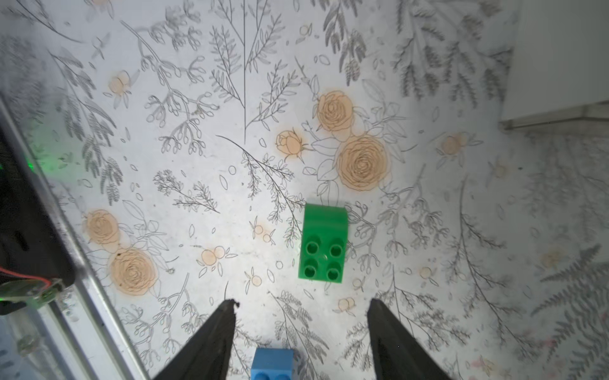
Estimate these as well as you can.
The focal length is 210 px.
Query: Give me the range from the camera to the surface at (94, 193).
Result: Roughly 16.8 centimetres.
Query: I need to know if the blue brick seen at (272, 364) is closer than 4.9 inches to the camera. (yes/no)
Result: No.
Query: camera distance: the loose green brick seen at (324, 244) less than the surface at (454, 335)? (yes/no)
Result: Yes.
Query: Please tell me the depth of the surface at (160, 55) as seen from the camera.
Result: Roughly 15.5 centimetres.
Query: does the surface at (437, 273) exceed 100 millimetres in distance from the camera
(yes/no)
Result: Yes.
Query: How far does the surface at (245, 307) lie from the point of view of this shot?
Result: Roughly 17.7 centimetres.
